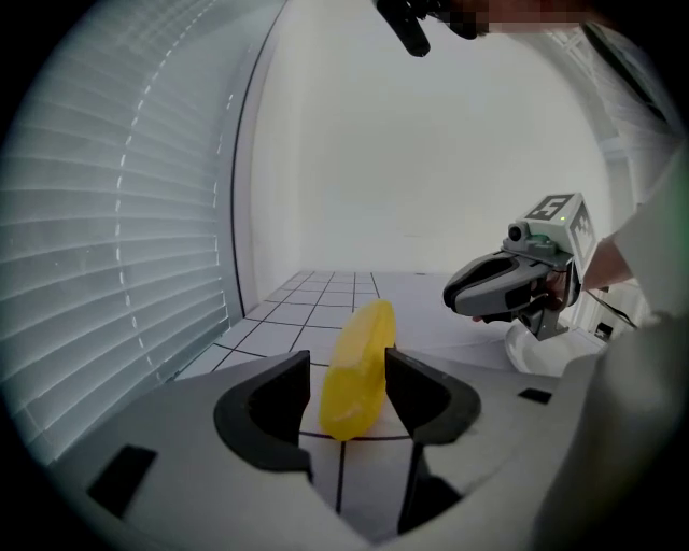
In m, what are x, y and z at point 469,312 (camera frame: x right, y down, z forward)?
(0.109, 0.033, 0.122)

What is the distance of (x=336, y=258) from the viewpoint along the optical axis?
0.51 meters

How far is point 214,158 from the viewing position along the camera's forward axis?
16.1 cm

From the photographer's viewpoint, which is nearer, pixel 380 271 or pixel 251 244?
pixel 251 244

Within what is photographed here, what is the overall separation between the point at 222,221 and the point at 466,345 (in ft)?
1.23

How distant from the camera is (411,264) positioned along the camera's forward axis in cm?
50.0

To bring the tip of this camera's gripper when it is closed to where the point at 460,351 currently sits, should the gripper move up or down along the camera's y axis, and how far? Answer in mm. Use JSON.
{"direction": "down", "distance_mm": 37}

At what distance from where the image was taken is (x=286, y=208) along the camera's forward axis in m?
0.39

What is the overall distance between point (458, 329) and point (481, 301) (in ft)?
0.38

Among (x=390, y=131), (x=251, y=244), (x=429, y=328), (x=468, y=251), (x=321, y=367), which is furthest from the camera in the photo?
(x=468, y=251)

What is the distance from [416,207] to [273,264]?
434 mm

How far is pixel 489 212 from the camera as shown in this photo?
0.44 meters

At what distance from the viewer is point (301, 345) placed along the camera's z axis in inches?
6.82

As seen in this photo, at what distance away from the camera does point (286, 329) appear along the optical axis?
7.94 inches

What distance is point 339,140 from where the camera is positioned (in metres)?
0.42

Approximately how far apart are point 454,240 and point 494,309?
0.46 meters

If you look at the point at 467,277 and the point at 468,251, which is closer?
the point at 467,277

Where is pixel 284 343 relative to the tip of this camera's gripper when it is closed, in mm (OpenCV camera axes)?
(-80, 27, 65)

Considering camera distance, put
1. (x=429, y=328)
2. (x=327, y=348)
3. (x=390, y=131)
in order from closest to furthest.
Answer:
1. (x=327, y=348)
2. (x=429, y=328)
3. (x=390, y=131)

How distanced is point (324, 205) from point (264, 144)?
246mm

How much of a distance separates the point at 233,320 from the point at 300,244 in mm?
329

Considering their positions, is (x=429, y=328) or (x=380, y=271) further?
(x=380, y=271)

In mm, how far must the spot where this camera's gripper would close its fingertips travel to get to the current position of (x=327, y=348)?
75

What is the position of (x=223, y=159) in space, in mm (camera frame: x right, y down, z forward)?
(-183, -172, 177)

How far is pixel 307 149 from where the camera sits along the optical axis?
43.2 cm

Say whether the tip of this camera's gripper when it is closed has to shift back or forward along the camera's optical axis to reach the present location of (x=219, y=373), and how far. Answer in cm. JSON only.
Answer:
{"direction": "back", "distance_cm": 5.9}

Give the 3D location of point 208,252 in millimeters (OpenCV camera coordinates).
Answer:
(-186, -31, 179)
